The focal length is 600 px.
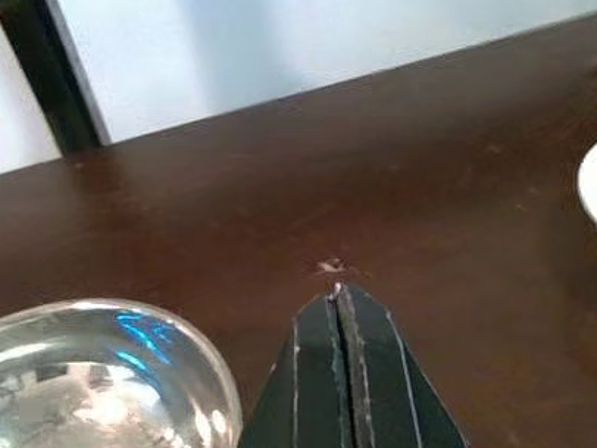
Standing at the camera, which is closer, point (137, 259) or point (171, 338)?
point (171, 338)

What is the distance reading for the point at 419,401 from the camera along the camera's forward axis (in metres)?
0.076

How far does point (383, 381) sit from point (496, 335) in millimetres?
246

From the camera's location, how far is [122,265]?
41.4 centimetres

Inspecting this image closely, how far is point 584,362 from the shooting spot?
0.280 meters

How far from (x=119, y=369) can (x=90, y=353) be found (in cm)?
1.8

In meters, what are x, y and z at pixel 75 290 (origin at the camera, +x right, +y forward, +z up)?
(-0.153, 0.400, -0.045)

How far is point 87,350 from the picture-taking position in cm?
27.1

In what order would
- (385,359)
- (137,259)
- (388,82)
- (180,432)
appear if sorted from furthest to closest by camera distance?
(388,82)
(137,259)
(180,432)
(385,359)

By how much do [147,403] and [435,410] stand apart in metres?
0.202

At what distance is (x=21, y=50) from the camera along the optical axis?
620mm

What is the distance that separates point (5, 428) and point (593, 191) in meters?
0.315

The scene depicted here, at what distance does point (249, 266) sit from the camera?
0.389 meters

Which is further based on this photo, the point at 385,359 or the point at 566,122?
the point at 566,122

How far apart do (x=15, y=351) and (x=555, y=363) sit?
0.255 m

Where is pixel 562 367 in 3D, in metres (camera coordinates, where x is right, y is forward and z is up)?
(0.124, 0.280, -0.068)

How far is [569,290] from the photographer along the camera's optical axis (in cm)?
32.0

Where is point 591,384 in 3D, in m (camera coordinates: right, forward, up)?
(0.133, 0.270, -0.073)

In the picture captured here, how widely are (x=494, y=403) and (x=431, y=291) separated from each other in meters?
0.081

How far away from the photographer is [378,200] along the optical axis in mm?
424

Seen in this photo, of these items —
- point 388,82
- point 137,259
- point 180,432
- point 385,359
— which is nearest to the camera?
point 385,359

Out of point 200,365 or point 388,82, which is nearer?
point 200,365

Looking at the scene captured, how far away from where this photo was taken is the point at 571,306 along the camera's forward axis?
0.310 meters
